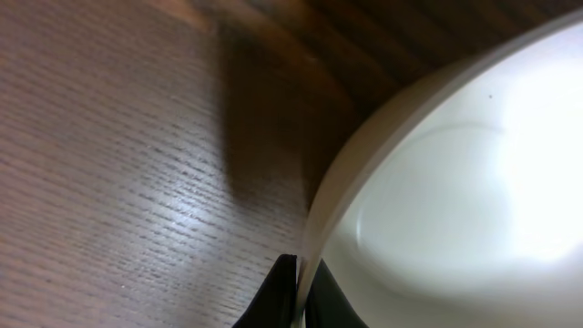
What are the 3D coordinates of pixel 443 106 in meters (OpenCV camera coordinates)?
(0.063, -0.025, 0.125)

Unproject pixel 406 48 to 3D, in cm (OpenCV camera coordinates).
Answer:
(4.6, -4.7, 11.9)

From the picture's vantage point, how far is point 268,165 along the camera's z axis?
127mm

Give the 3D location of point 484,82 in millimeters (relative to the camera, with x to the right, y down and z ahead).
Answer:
(79, -34, 122)

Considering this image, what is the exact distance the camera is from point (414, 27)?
11.8 cm

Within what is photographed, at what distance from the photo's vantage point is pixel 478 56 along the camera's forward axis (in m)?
0.122

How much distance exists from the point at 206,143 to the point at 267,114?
0.028m

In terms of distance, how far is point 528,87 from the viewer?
12.3 cm

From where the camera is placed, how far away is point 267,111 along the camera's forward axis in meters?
0.120

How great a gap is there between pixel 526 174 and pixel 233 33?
14.8 cm

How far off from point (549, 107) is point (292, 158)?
0.113 meters

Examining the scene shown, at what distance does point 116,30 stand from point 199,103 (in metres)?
0.038

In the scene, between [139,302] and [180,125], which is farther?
[139,302]

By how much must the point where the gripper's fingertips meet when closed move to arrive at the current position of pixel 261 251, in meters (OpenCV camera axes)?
(-0.014, 0.007, 0.043)

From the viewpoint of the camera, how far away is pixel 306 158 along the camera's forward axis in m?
0.128

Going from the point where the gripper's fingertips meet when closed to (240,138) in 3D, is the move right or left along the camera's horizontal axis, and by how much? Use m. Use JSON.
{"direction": "left", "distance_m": 0.021}

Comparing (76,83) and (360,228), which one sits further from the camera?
(360,228)

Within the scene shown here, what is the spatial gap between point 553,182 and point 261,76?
145 millimetres

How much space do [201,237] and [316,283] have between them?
77 millimetres

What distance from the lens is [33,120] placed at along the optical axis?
11.2cm

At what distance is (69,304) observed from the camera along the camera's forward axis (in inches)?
5.33

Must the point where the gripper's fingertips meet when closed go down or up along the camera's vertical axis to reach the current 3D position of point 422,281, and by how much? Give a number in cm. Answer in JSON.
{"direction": "down", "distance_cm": 2.6}

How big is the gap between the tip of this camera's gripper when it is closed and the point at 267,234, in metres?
0.043

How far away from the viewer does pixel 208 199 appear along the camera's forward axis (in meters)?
0.128
